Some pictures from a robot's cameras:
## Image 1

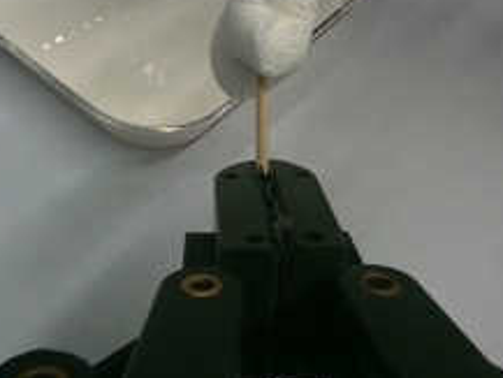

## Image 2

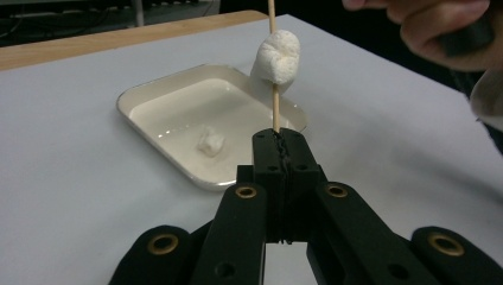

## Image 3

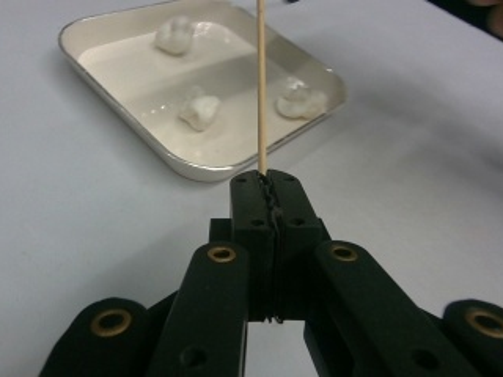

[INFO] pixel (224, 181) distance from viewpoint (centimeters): 19
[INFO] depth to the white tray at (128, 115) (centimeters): 17
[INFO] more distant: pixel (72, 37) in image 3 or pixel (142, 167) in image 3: pixel (72, 37) in image 3
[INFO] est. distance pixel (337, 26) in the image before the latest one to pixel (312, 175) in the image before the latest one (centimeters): 85
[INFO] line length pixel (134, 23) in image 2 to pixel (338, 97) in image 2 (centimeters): 167
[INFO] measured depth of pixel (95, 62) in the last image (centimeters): 22
